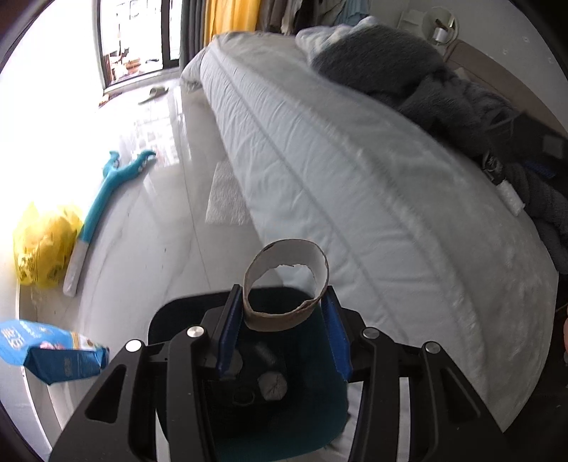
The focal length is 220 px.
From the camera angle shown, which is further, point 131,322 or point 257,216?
point 131,322

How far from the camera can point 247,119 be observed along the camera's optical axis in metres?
0.344

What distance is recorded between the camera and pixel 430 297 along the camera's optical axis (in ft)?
0.431

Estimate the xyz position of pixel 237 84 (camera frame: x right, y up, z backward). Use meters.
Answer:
(-0.099, 0.333, -0.391)

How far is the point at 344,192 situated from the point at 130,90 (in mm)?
2075

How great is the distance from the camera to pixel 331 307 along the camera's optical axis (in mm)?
96

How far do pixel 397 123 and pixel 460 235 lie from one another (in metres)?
0.171

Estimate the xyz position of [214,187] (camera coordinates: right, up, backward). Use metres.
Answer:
(-0.230, 0.165, -0.704)

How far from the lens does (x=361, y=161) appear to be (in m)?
0.181

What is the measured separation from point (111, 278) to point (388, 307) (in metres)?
0.670

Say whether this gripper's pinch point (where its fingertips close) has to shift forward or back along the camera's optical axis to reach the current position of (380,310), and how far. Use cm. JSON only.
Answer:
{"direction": "forward", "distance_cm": 3.7}

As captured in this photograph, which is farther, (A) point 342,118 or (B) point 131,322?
(B) point 131,322

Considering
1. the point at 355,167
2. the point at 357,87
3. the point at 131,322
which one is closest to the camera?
the point at 355,167

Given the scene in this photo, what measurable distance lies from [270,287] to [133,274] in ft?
1.563

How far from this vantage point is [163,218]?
61.4cm

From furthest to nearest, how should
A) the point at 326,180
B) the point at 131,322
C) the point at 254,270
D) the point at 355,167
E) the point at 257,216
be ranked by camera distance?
the point at 131,322 > the point at 257,216 > the point at 326,180 > the point at 355,167 > the point at 254,270

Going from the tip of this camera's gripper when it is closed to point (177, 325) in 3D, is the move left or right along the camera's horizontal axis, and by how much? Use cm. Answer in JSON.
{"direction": "left", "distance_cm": 12.5}

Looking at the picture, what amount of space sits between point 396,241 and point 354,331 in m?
0.107

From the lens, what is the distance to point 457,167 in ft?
0.637

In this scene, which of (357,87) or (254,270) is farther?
(357,87)

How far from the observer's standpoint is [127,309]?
45.0 centimetres

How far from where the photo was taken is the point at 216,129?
90.1 cm

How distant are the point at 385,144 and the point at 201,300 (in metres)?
0.266

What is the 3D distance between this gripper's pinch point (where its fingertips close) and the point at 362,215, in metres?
0.103

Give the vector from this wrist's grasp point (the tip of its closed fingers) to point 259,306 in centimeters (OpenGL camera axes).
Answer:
(-2.7, -5.0, -12.0)

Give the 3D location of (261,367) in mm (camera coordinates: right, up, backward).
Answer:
(-47, -289, -418)

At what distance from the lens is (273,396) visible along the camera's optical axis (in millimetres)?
378
